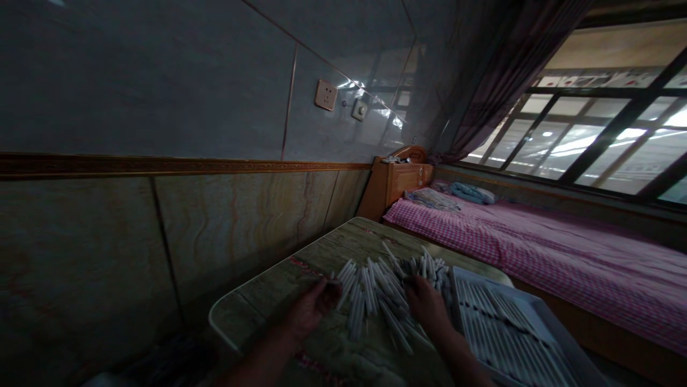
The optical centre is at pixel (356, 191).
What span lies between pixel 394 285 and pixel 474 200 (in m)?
1.843

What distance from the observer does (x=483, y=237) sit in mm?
874

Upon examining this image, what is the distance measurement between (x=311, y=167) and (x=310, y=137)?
0.481ft

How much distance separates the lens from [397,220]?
101.8 centimetres

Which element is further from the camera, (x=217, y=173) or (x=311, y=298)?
(x=217, y=173)

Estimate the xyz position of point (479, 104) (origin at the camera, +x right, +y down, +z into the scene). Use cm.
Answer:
(146.6, -138.6, 202.2)

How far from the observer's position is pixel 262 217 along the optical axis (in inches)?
23.94

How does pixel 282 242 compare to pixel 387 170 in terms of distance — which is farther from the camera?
pixel 387 170

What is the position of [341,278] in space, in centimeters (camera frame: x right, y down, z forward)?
(-4.1, 32.0, 46.6)

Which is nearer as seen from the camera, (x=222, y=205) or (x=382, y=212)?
(x=222, y=205)

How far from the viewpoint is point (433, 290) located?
0.352 meters

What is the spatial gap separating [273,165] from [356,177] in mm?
552

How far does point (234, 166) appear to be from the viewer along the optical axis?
0.454 meters

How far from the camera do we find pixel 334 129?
0.670 metres

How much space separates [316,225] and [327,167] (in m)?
0.428

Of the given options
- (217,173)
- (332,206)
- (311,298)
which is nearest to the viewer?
(311,298)

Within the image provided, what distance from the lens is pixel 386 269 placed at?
1.735 feet

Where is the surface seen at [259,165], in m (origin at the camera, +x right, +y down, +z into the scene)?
(-0.290, -0.102, 0.502)

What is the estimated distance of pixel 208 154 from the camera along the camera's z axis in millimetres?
394

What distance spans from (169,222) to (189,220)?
0.036 m

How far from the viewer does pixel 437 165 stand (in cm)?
240.6

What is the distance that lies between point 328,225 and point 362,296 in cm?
61.8

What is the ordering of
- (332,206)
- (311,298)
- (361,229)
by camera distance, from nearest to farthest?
(311,298) < (361,229) < (332,206)
